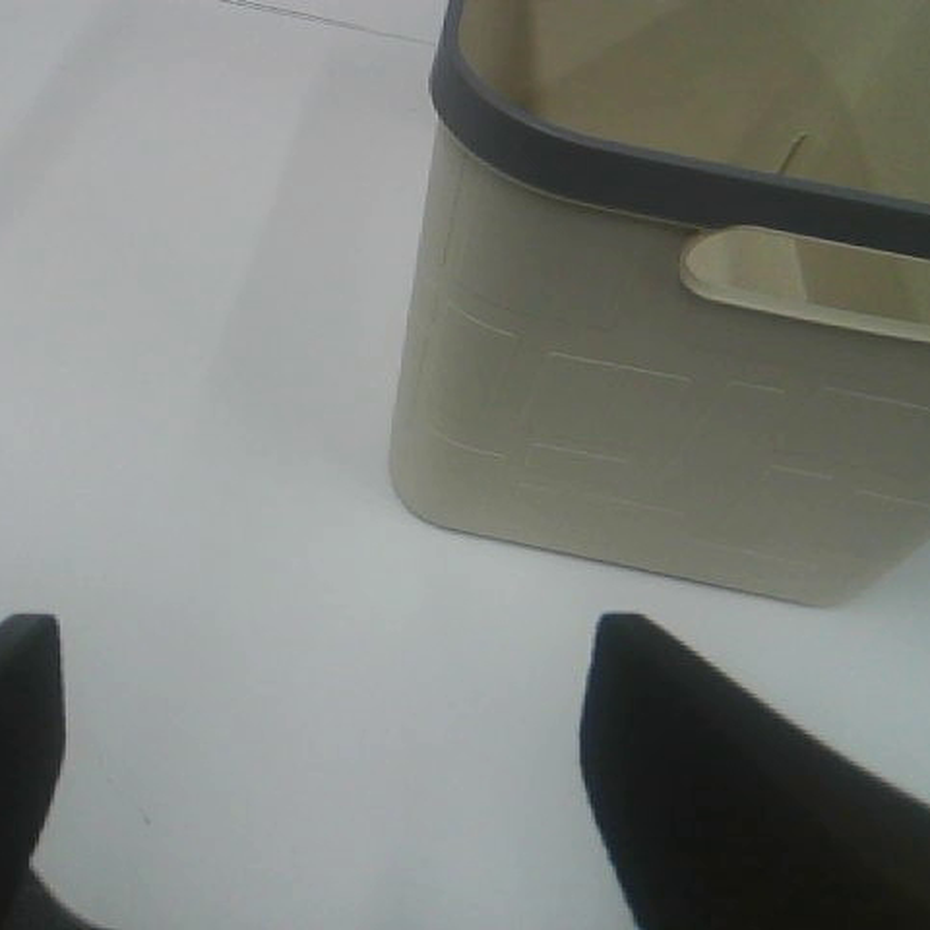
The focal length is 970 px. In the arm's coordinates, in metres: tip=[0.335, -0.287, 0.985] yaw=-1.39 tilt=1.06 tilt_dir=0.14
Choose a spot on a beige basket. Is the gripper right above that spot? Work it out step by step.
Beige basket: pixel (640, 388)
Spot straight below the gripper: below the image
Offset right in the image ~ 0.121 m
Offset up in the image ~ 0.165 m
Image right, in the arm's axes = (cos(yaw), sin(yaw)) = (cos(-1.39), sin(-1.39)) = (0.180, -0.984)
Image up, in the arm's axes = (-sin(yaw), cos(yaw)) = (0.984, 0.180)
Move = offset right * image right + offset up * image up = 0.121 * (0.180, -0.984) + 0.165 * (0.984, 0.180) = (0.184, -0.089) m
Target = tip + move = (0.335, -0.287) + (0.184, -0.089) = (0.519, -0.376) m
Distance to move = sqrt(0.184**2 + (-0.089)**2) = 0.204 m
Lined up (within 0.02 m)? 0.204 >= 0.02, so no
